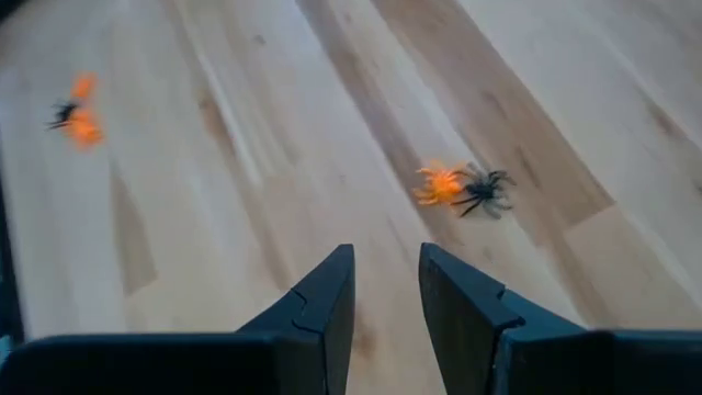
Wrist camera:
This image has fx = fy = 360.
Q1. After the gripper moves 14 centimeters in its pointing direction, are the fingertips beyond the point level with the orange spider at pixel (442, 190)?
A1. yes

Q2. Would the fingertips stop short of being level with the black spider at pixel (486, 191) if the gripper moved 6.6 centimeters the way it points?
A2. yes

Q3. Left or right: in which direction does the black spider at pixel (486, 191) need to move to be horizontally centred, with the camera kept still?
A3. left

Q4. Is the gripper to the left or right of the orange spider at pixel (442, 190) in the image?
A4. left

